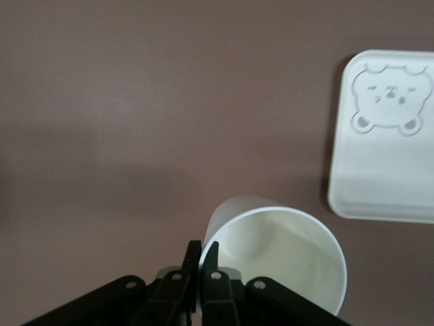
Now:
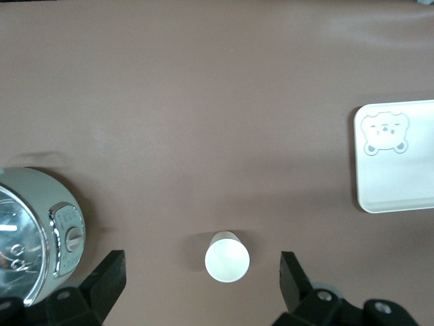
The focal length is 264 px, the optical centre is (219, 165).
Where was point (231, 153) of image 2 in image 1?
[151, 103]
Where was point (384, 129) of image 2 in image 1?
[390, 94]
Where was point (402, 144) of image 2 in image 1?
[413, 121]
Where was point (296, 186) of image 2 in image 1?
[240, 163]
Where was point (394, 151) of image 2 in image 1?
[398, 131]
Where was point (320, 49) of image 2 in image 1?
out of view
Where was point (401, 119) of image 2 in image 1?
[420, 82]
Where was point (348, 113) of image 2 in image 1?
[335, 63]
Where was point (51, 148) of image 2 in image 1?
out of view
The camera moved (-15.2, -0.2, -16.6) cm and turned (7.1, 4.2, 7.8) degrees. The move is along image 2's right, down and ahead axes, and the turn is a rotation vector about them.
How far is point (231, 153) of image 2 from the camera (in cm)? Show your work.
In image 1: (151, 103)
Lens distortion: small
Corrected for the turn = (151, 103) rotated by (-7.1, -4.2, -7.8) degrees = (126, 147)
Parallax in x = 126 - 231 = -105 px
Pixels from centre = 126 - 219 = -93 px
Depth = (focal length * move right - pixels from centre * move ahead) / parallax = (264 * (-15.2) - (-93) * (-16.6)) / (-105) = (-4012.8 - 1543.8) / (-105) = -5556.6 / (-105) = 52.9 cm
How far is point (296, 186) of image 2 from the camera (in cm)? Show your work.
In image 1: (240, 163)
Lens distortion: small
Corrected for the turn = (240, 163) rotated by (-7.1, -4.2, -7.8) degrees = (222, 194)
Parallax in x = 222 - 296 = -74 px
Pixels from centre = 222 - 219 = 3 px
Depth = (focal length * move right - pixels from centre * move ahead) / parallax = (264 * (-15.2) - 3 * (-16.6)) / (-74) = (-4012.8 - (-49.8)) / (-74) = -3963 / (-74) = 53.6 cm
